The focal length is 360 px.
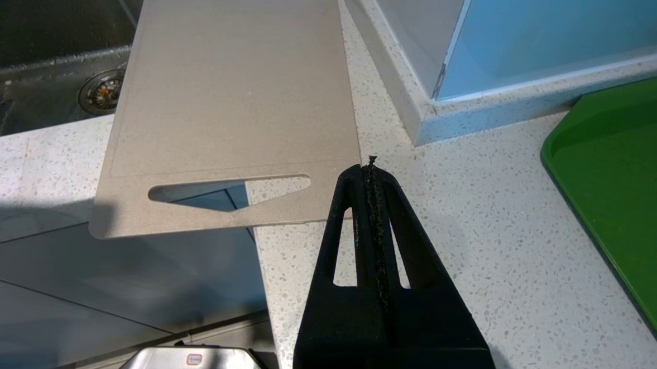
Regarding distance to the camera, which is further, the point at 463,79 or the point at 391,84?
the point at 391,84

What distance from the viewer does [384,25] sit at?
14.45 inches

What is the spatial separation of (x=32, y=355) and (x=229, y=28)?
0.89 m

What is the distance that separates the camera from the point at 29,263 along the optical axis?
425 mm

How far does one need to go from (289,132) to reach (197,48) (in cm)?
16.6

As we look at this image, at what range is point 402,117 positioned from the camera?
1.195 ft

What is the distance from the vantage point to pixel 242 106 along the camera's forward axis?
0.38 m

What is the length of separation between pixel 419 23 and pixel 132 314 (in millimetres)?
773

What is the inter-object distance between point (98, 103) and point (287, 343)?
63.9 cm

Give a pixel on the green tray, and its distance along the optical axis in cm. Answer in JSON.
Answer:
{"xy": [632, 171], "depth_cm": 34.5}

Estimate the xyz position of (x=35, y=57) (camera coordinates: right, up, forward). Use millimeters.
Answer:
(-575, 249, 710)

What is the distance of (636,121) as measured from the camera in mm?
364

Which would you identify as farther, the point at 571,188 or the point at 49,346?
the point at 49,346

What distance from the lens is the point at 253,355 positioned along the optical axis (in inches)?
33.70

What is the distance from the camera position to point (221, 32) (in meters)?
0.43

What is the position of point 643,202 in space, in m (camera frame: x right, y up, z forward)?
(0.293, -0.017, 0.328)

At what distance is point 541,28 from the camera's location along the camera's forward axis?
28.0cm

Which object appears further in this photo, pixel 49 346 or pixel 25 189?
pixel 49 346
